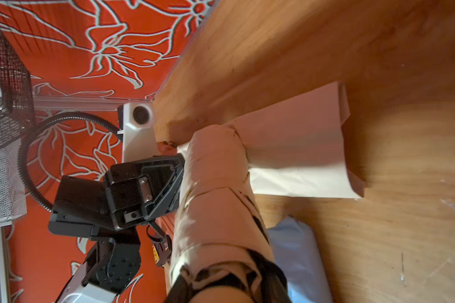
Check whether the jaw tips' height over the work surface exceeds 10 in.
No.

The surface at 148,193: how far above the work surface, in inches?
4.6 in.

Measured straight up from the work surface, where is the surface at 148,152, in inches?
4.2 in.

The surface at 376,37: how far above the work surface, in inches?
0.0 in.

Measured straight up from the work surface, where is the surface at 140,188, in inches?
4.9 in.

